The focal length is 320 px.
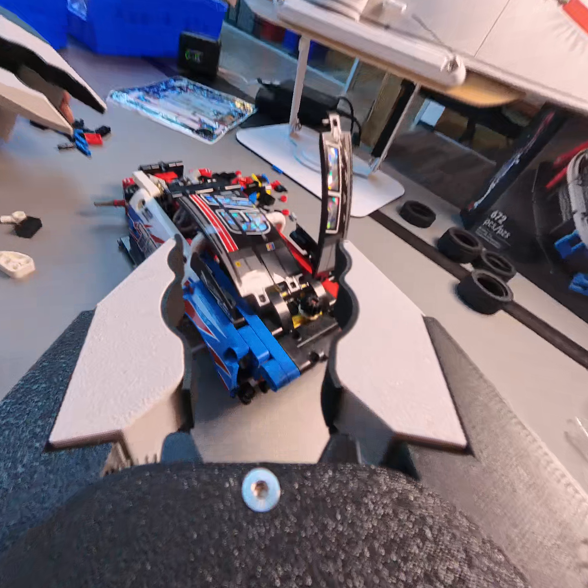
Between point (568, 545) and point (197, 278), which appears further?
point (197, 278)

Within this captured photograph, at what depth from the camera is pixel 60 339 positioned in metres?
0.076

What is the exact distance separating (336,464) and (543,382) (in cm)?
31.5

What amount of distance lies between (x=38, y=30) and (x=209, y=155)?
337mm

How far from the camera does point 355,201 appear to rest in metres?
0.404

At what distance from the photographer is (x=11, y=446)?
5.6 centimetres

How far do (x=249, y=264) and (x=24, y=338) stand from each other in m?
0.140

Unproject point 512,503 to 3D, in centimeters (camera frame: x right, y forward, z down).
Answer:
(3.5, 5.9, 3.4)

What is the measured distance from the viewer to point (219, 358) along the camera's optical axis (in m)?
0.167

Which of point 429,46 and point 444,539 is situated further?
point 429,46

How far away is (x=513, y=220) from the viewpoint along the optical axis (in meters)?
0.396

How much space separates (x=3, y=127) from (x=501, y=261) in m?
0.511

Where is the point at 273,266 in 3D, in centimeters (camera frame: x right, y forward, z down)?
(-1.4, 19.0, -1.8)

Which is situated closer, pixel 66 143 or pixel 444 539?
pixel 444 539

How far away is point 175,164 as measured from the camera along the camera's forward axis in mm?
280

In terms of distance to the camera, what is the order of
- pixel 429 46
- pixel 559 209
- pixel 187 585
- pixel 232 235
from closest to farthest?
1. pixel 187 585
2. pixel 232 235
3. pixel 429 46
4. pixel 559 209

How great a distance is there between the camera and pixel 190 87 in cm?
50.4

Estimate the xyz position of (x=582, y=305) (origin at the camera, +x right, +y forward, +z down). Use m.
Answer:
(0.308, 0.379, 0.009)

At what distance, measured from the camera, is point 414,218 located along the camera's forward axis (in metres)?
0.408

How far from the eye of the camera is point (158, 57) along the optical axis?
563 millimetres

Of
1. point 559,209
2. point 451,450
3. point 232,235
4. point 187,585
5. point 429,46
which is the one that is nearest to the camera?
point 187,585

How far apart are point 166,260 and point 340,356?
0.068 meters

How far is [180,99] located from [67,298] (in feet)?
1.324
